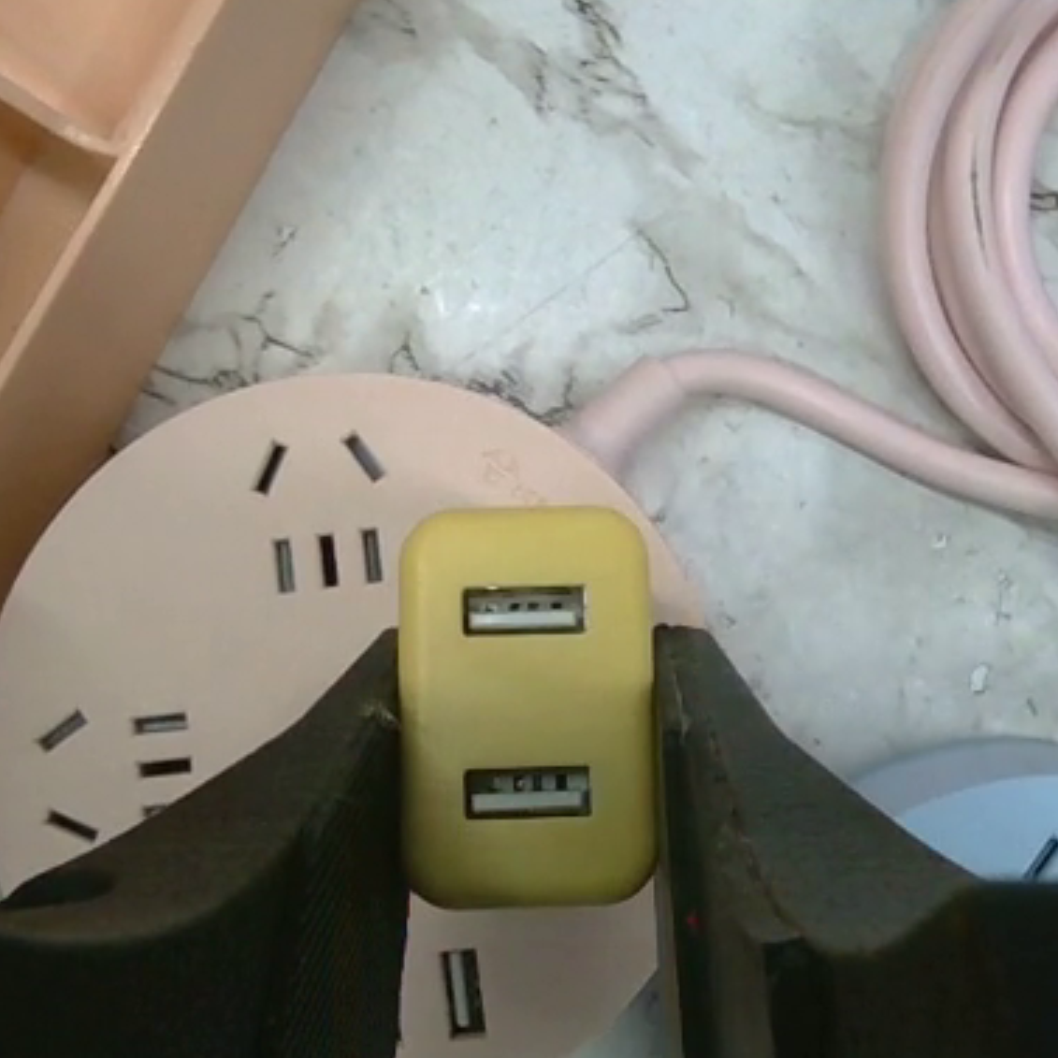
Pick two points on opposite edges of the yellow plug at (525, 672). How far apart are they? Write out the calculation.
Real span ≈ 4.0 cm
Edge pixels: (522, 509), (531, 904)
Apparent span = sqrt((531 - 522)^2 + (904 - 509)^2) = 395 px
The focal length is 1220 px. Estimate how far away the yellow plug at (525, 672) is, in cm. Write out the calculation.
Distance from the camera = focal length * real span / apparent span = 1220 * 4.0 / 395 = 12.4 cm
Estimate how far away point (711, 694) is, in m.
0.118
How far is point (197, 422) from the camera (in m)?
0.175
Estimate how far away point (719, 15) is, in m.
0.208
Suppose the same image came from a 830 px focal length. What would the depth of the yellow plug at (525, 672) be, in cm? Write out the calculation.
Distance from the camera = focal length * real span / apparent span = 830 * 4.0 / 395 = 8.4 cm
